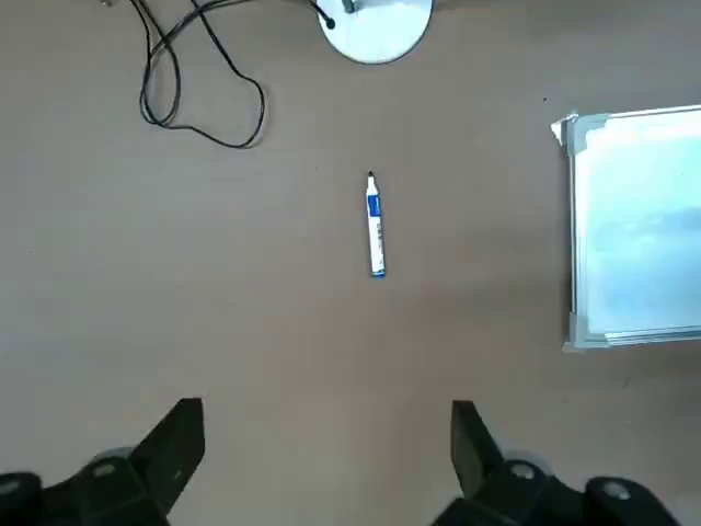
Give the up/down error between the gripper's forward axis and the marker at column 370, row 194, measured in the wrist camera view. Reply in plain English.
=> For the arm to point straight at the marker at column 370, row 194, its up/down shift in the gripper's own frame is 0.096 m up.
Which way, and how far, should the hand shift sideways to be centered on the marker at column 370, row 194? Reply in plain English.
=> The lateral move that lines the hand up with the marker at column 370, row 194 is 0.025 m to the right.
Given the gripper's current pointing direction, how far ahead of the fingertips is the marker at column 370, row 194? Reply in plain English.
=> The fingertips would come level with the marker at column 370, row 194 after a forward move of 0.404 m.
